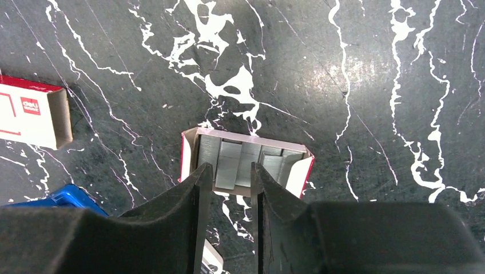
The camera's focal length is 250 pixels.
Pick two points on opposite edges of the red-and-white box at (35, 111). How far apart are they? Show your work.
Real size ≈ 3.9 cm
Edges: (29, 143), (41, 83)
Apparent size = √((41 − 29)² + (143 − 83)²) = 61 px
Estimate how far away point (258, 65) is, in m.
0.138
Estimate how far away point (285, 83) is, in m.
0.142
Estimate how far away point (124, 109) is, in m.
0.155
